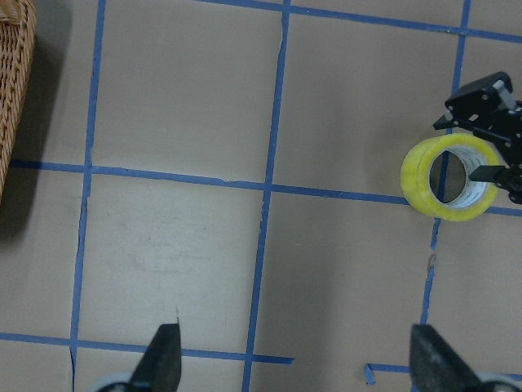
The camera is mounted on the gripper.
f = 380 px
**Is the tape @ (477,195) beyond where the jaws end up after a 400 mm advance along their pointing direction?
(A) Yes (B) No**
B

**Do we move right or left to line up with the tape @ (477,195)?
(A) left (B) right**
B

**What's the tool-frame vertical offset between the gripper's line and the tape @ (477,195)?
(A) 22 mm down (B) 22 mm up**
B

